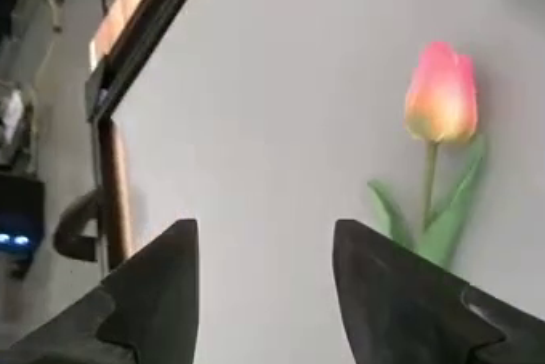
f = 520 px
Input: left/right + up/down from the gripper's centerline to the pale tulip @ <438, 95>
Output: right 8.6 cm, up 0.3 cm
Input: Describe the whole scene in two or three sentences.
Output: A single tulip with a pink and yellow bloom, a green stem and green leaves lies on the right side of a smooth light grey surface. Two dark gripper fingers reach in from the bottom, held apart with nothing between them. Along the left is a dark edge with a black fitting, and beyond it are blurry objects, including a dark one with small blue-white lights.
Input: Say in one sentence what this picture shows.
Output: A pink and yellow tulip with green leaves lies on a plain light grey surface, in front of two dark gripper fingers.
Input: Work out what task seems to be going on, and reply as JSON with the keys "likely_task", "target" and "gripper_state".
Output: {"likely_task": "picking up the flower", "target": "pink and yellow tulip", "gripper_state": "open and empty"}
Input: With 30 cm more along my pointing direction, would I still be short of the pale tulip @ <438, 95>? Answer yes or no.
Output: no
